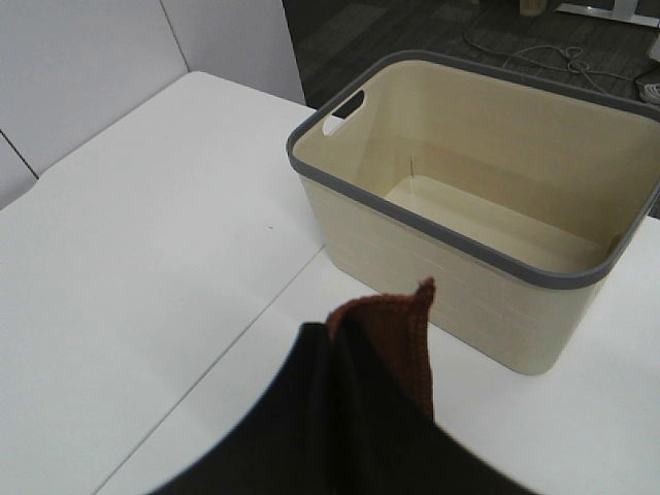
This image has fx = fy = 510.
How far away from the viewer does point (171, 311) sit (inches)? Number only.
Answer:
28
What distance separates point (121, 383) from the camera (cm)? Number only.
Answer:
65
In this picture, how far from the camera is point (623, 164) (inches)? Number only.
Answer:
22
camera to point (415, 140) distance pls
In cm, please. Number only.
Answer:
76
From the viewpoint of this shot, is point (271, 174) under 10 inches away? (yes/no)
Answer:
no
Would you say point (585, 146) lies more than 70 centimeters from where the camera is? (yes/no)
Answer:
no
